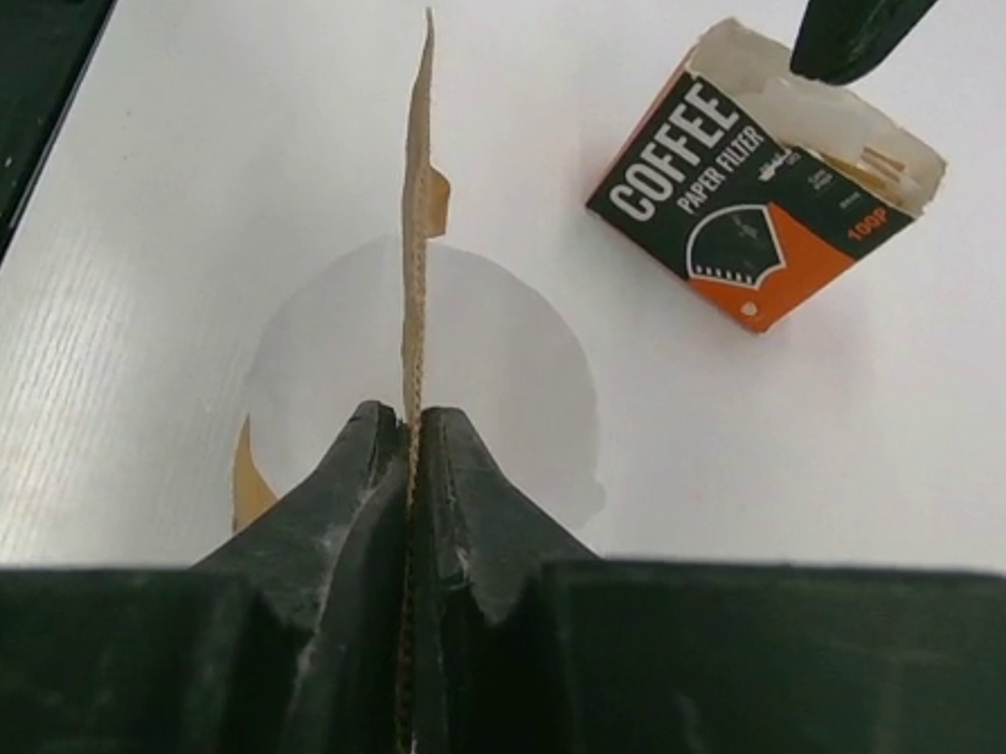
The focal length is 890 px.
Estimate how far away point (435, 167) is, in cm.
52.3
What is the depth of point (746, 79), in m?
0.434
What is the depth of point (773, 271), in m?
0.488
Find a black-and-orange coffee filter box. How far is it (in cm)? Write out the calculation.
Location: (761, 178)
Edges: (654, 105), (864, 256)
Size in pixels = sqrt((864 - 654)**2 + (256 - 105)**2) = 259 px
True size ~ 13.2 cm
Distance = focal length * true size / size in pixels = 890 * 13.2 / 259 = 45.4 cm
